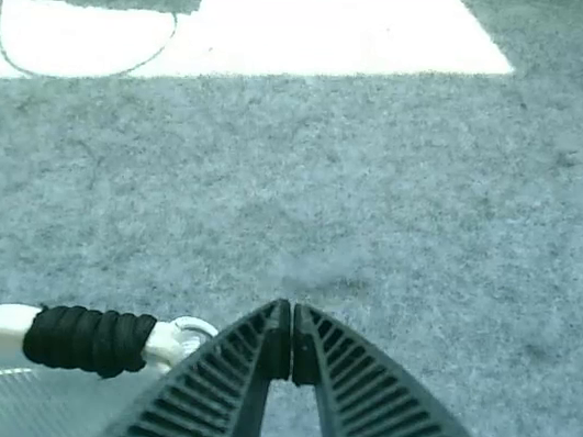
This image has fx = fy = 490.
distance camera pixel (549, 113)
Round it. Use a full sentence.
Pixel (549, 113) has a depth from the camera of 25 centimeters.
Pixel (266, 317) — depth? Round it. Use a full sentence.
From where the picture was taken, pixel (266, 317) is about 13 centimeters away.
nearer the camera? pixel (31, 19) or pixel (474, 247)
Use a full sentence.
Of the two, pixel (31, 19) and pixel (474, 247), the one nearest the camera is pixel (474, 247).
